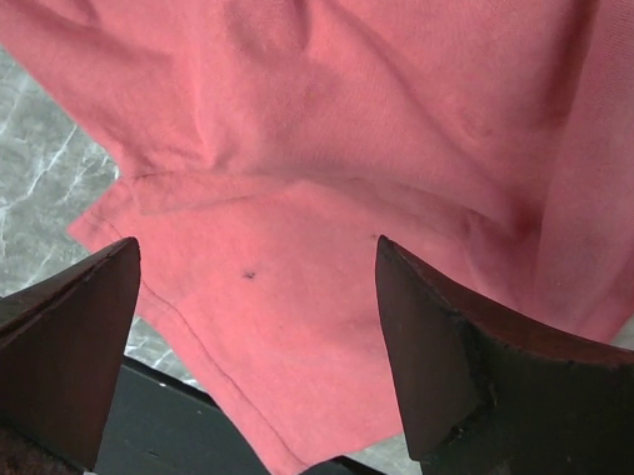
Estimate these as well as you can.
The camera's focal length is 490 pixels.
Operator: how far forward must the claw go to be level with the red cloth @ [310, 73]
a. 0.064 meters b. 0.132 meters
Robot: a
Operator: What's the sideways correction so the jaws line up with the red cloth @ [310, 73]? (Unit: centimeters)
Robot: Right by 1.8 centimeters.
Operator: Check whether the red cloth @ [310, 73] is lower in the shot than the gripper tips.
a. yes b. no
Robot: b
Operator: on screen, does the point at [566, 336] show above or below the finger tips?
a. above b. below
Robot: b
